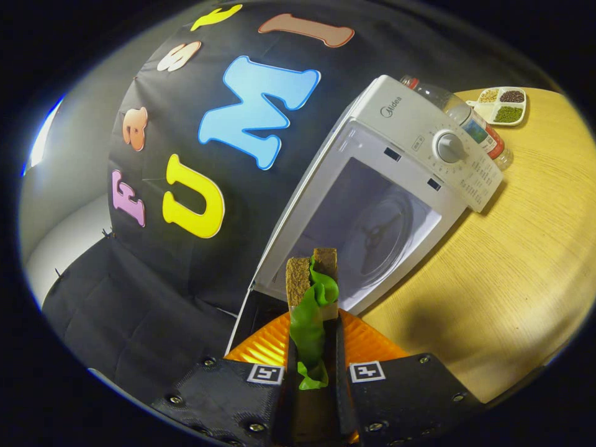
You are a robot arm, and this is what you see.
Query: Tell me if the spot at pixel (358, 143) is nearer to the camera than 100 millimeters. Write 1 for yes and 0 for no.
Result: 0
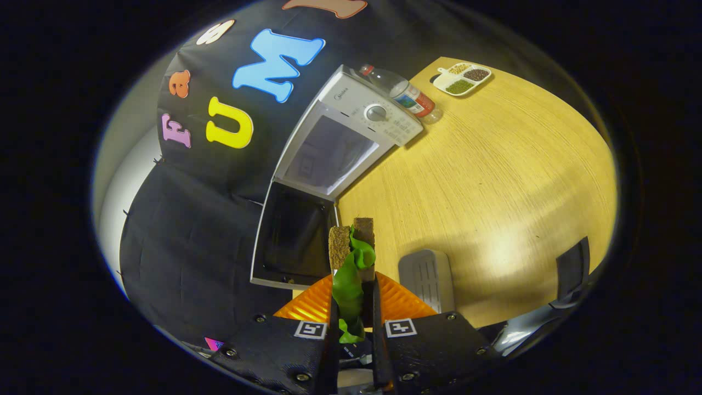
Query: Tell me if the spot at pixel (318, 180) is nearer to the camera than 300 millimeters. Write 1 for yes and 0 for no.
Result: 0
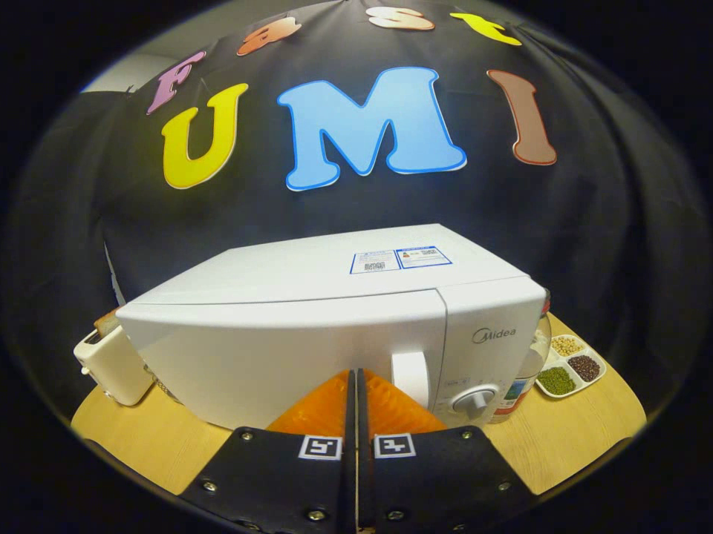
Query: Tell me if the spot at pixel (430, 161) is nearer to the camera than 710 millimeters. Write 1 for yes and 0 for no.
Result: 1
